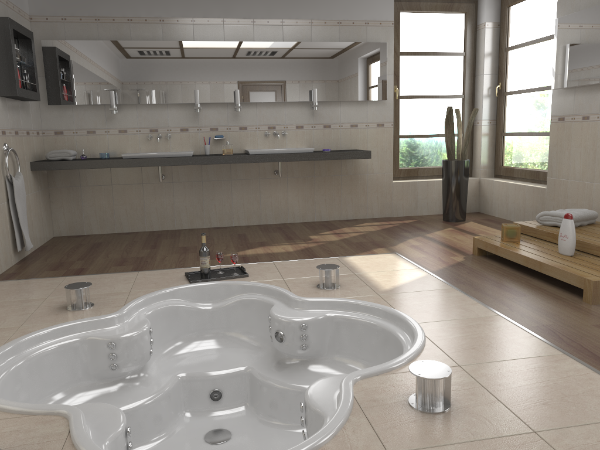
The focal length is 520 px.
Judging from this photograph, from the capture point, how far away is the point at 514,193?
5434 millimetres

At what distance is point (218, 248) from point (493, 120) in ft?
11.7

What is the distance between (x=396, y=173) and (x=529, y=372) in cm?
413

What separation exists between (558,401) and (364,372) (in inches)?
27.8

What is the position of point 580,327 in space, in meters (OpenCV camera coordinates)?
(1.37, 0.50, 2.54)

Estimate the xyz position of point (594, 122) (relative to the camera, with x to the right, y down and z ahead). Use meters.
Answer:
(2.43, -0.84, 4.28)

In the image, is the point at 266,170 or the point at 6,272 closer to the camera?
the point at 6,272

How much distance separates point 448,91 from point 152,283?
4.18 meters

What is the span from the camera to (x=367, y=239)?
4.76m

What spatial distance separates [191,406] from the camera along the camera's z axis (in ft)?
9.98

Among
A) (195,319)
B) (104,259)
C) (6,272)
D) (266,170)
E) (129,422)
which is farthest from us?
(266,170)

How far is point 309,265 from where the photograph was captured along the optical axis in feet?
12.7

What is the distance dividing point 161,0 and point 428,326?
420 centimetres

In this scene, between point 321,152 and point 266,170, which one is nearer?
point 321,152

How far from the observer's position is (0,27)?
395 cm

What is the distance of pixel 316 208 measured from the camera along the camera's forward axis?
576cm

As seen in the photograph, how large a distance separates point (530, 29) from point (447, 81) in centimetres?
101

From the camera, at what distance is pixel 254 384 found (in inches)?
120

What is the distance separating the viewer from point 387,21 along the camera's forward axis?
5567 millimetres

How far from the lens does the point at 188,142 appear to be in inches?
212

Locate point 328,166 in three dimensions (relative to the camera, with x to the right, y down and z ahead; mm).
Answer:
(312, -641, 5710)

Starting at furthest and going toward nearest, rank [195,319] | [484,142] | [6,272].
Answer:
[484,142] > [6,272] > [195,319]

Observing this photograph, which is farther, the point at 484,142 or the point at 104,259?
the point at 484,142
